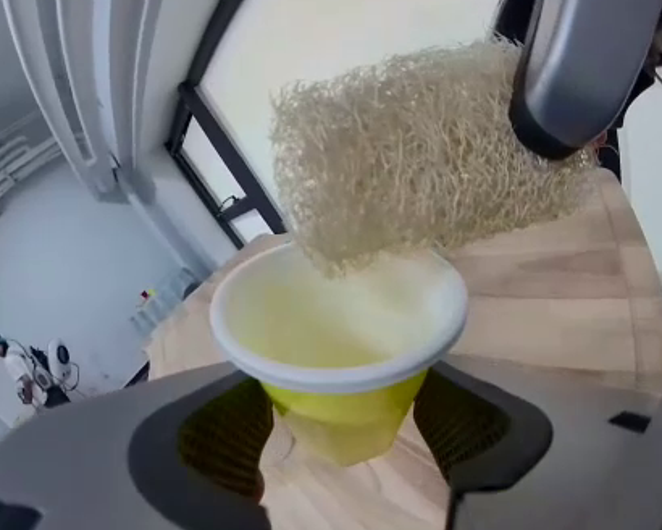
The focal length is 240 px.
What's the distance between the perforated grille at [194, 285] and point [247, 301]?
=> I don't see the perforated grille anywhere in the frame.
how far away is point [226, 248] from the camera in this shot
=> The depth is 227.8 cm.
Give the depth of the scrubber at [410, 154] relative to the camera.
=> Estimated at 4.9 cm.
